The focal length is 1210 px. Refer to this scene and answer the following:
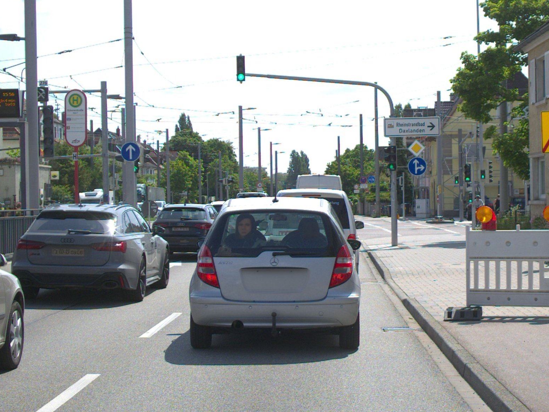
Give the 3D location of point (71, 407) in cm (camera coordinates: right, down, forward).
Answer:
(-151, 150, 904)

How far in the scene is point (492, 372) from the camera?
10205 mm

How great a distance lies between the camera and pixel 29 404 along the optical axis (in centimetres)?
918

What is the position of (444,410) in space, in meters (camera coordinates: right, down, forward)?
(1.28, 1.53, 9.07)

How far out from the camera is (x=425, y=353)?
40.8 ft

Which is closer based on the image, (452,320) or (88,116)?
(452,320)

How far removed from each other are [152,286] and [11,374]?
317 inches

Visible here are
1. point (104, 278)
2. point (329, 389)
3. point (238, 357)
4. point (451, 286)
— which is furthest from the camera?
point (451, 286)

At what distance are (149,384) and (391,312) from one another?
293 inches

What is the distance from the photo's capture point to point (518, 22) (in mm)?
41677

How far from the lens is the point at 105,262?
683 inches

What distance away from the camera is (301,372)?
35.8ft

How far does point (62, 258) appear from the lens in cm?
1734

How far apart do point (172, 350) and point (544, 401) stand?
4.94 meters

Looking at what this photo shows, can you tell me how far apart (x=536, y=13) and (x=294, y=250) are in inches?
1139

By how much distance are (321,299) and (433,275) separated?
12677mm

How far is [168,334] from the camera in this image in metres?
14.3

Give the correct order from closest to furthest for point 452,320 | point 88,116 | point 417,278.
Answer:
1. point 452,320
2. point 417,278
3. point 88,116

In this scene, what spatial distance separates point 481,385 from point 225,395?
2105 millimetres

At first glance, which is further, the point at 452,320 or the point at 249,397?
the point at 452,320

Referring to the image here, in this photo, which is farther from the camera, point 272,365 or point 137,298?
point 137,298

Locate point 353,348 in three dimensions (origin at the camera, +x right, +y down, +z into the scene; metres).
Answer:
(0.79, 1.42, 12.03)

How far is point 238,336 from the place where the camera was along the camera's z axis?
39.5 feet
